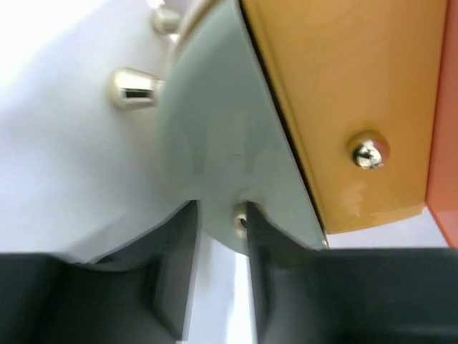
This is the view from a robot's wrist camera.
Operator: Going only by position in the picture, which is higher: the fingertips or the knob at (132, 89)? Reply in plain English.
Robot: The knob at (132, 89) is higher in the picture.
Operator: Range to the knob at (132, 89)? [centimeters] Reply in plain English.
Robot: Maybe 17.3 cm.
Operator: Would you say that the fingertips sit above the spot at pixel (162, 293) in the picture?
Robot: Yes.
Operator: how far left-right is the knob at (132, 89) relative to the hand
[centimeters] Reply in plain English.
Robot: Estimate: 5.4 cm to the left.
